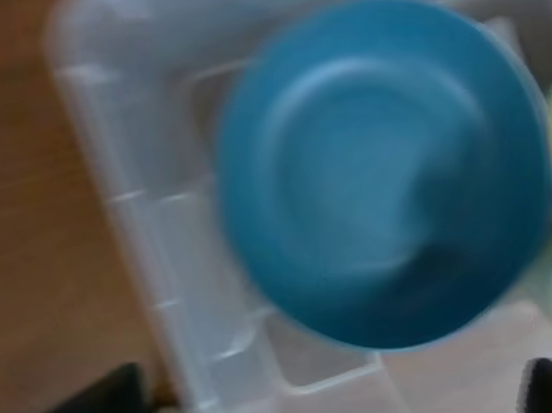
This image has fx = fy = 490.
Q1. Should you shift left or right to be lined up with the blue bowl seen at (385, 175)?
A1. In the photo, the blue bowl seen at (385, 175) is found to the right of the gripper.

Q2. Distance the end effector must still advance to draw even with the blue bowl seen at (385, 175)?
A2. Only counting the approach direction, the blue bowl seen at (385, 175) is forward of the fingertip plane by 0.235 meters.

